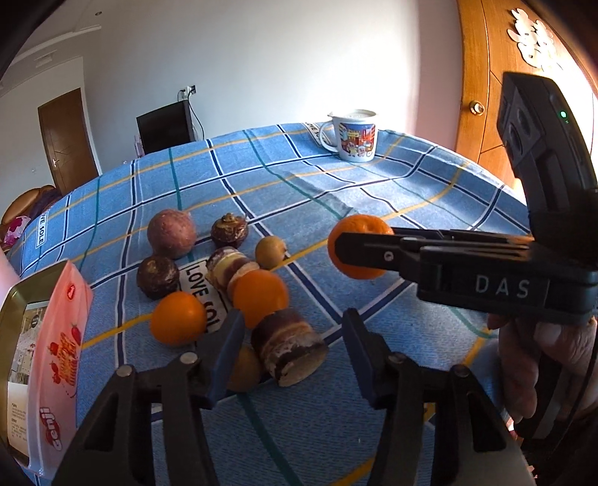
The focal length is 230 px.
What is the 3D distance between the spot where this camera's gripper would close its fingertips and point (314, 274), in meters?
0.058

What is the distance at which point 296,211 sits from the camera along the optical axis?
0.252 metres

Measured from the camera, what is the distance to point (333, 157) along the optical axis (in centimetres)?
42.6

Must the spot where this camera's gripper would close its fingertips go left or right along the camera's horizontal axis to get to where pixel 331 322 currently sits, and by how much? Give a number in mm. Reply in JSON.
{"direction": "right", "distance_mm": 26}

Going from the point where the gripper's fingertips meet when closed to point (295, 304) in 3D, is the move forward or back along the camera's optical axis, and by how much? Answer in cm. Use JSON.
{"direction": "forward", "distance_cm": 3.0}

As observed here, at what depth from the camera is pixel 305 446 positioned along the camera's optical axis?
0.086 metres

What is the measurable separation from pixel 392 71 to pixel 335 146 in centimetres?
79.6

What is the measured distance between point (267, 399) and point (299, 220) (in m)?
0.177

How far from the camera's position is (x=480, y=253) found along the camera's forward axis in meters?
0.054

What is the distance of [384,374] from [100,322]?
21.4cm

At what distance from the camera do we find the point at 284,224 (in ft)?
0.770

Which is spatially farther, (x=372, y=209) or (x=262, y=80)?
(x=262, y=80)

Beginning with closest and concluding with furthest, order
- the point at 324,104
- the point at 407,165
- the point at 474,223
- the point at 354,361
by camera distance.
the point at 354,361 → the point at 474,223 → the point at 407,165 → the point at 324,104

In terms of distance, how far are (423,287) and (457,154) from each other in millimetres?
412

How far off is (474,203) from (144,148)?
7.593 ft

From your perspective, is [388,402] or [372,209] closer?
[388,402]

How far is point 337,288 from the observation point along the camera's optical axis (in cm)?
16.9

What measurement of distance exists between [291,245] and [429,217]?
180 mm

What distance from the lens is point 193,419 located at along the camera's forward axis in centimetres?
4.8

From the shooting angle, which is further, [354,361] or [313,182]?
[313,182]

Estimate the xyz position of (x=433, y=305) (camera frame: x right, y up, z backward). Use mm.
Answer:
(106, -38, -145)

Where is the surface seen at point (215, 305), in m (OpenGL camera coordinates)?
(-0.057, -0.037, -0.161)

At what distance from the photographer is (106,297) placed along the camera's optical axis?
0.164 meters

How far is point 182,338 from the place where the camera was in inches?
4.87

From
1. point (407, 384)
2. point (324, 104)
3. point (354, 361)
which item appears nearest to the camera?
point (407, 384)

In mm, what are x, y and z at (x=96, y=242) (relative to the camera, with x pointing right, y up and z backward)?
(-280, 19, -237)

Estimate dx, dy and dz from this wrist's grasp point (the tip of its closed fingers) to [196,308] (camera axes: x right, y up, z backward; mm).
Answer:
(-60, 2, -1)
